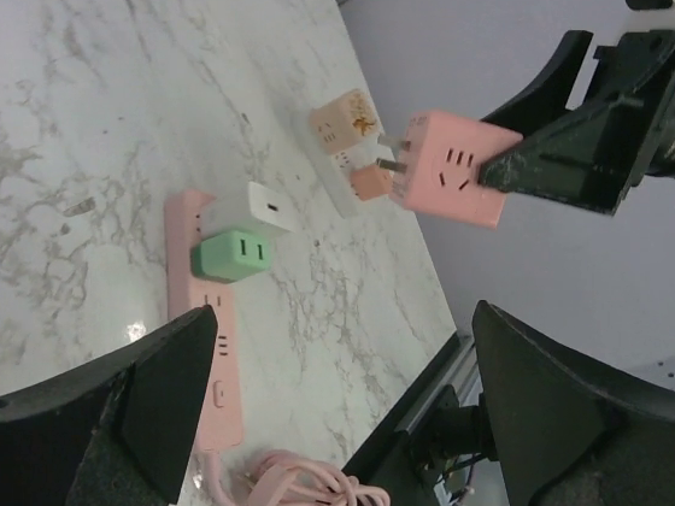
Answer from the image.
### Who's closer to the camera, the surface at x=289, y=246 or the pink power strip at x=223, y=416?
Between the surface at x=289, y=246 and the pink power strip at x=223, y=416, the one closer to the camera is the pink power strip at x=223, y=416.

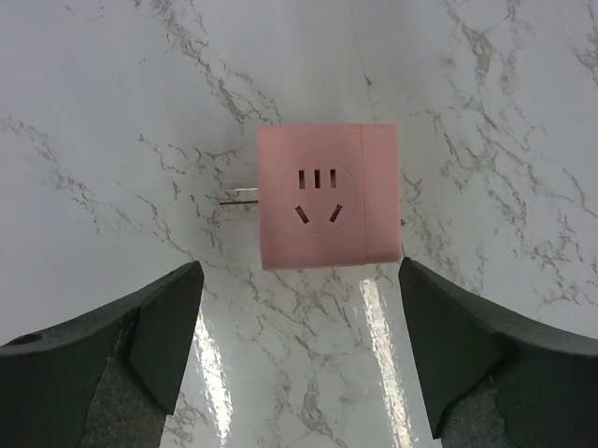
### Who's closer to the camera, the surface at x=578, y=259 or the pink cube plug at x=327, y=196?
Between the surface at x=578, y=259 and the pink cube plug at x=327, y=196, the one closer to the camera is the pink cube plug at x=327, y=196.

